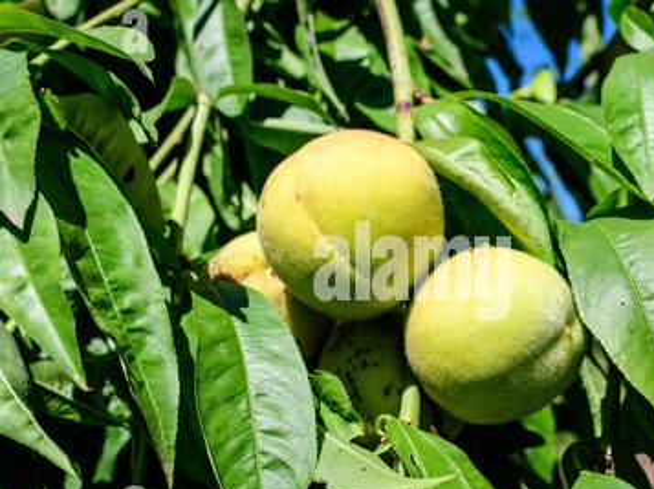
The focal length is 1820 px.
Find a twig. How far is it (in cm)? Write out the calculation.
Position in the image: (189, 171)
Endpoints: (174, 248), (204, 94)
Span in pixels = sqrt((204 - 174)^2 + (248 - 94)^2) = 157 px
Real span ≈ 6.0 cm
Distance from the camera = focal length * real span / span in pixels = 1820 * 6.0 / 157 = 69.6 cm
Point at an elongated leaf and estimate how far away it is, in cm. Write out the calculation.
Position in the image: (114, 281)
Endpoints: (55, 134), (173, 475)
Span in pixels = sqrt((173 - 55)^2 + (475 - 134)^2) = 361 px
Real span ≈ 11.2 cm
Distance from the camera = focal length * real span / span in pixels = 1820 * 11.2 / 361 = 56.5 cm
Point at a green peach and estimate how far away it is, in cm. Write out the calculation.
Position in the image: (337, 215)
Endpoints: (299, 297), (400, 141)
Span in pixels = sqrt((400 - 299)^2 + (297 - 141)^2) = 186 px
Real span ≈ 6.2 cm
Distance from the camera = focal length * real span / span in pixels = 1820 * 6.2 / 186 = 60.7 cm
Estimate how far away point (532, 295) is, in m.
0.592
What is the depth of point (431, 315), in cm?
60.3
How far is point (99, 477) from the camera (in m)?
0.715
